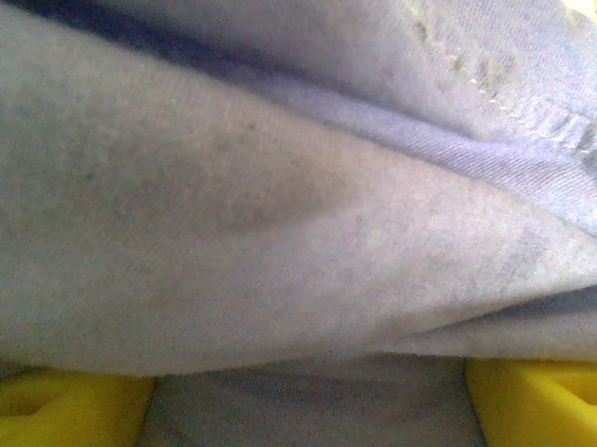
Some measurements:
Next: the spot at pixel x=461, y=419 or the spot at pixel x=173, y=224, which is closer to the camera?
The spot at pixel x=173, y=224.
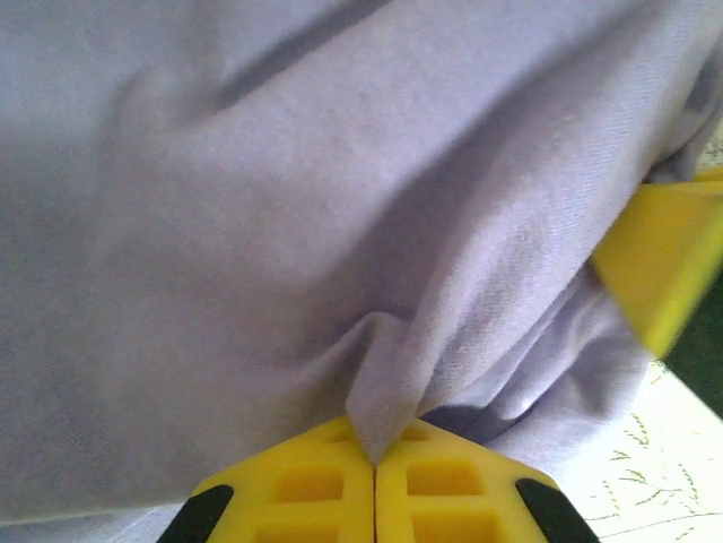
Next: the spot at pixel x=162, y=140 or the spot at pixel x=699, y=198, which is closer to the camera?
The spot at pixel x=699, y=198.
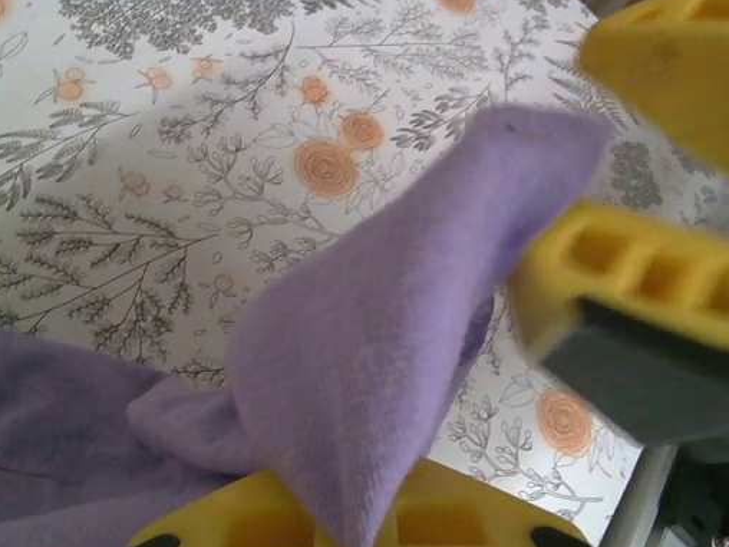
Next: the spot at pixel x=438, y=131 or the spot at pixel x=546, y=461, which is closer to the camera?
The spot at pixel x=546, y=461.
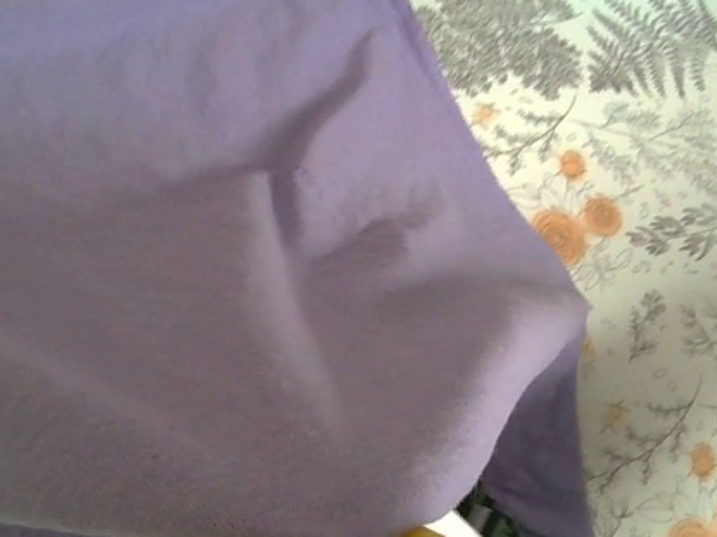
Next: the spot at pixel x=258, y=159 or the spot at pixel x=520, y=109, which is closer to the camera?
The spot at pixel x=258, y=159.
